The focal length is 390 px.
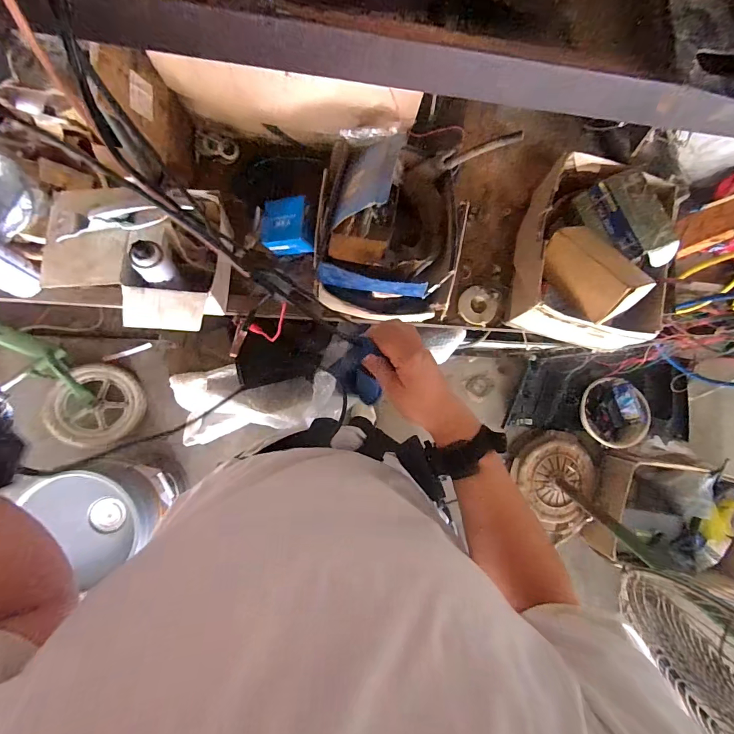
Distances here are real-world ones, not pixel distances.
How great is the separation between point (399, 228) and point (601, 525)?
118.3cm

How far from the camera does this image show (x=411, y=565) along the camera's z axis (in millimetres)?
241

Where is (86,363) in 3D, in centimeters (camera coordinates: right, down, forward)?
(-89.1, -1.1, 132.9)

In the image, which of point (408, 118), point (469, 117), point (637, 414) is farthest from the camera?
point (637, 414)

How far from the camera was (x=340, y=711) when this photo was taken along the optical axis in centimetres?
16.8

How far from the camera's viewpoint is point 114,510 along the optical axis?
1.006 m

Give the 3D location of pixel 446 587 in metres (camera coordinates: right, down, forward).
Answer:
(0.049, 0.133, 0.229)

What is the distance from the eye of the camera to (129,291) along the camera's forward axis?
67.5 centimetres

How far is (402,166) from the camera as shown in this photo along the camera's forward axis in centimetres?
73.4

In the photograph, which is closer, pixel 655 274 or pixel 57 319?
pixel 655 274

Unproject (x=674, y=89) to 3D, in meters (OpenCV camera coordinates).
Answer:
(0.168, -0.151, 0.203)

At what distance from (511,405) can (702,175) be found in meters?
1.137

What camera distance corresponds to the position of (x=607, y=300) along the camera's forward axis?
652 millimetres

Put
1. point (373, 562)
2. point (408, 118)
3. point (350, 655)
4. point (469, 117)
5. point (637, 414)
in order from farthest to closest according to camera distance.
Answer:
point (637, 414)
point (469, 117)
point (408, 118)
point (373, 562)
point (350, 655)

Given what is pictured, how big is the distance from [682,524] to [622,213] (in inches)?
44.06

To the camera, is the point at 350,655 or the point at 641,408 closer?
the point at 350,655

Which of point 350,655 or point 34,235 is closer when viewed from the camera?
point 350,655

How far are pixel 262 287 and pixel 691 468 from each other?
143.3 centimetres

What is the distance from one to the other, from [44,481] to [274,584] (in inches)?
38.99

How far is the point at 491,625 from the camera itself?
216mm

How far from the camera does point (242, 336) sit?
70.3cm

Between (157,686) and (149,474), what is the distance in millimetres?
1103

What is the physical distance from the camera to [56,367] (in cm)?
125.4
